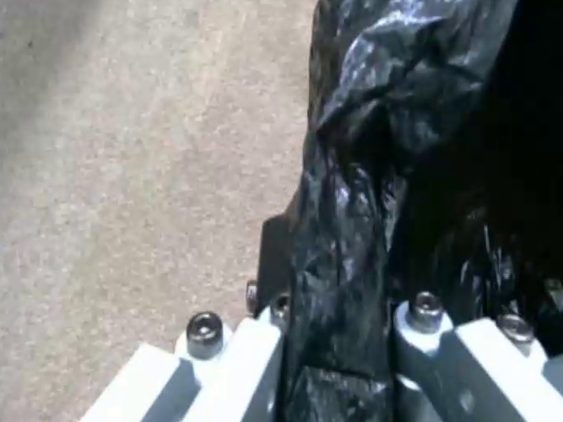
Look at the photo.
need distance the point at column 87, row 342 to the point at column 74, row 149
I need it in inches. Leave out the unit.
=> 5.0
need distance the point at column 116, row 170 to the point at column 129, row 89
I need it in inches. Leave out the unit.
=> 2.4
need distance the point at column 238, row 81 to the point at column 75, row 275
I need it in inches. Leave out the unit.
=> 7.3
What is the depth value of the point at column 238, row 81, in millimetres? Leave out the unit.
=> 387
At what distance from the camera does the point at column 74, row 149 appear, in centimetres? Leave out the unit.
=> 36.2
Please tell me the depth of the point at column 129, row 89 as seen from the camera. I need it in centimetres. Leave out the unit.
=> 38.0
